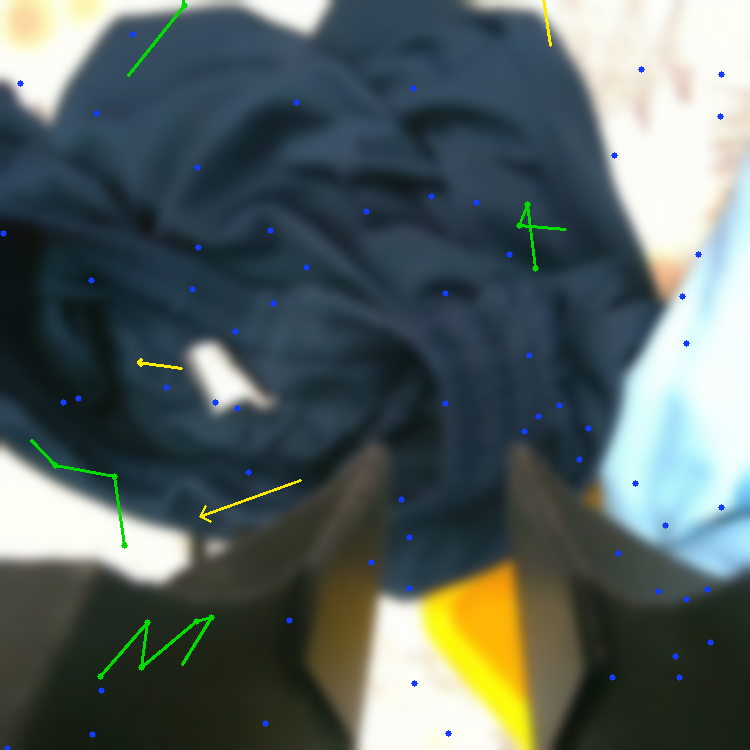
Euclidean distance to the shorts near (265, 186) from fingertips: 18.5 cm
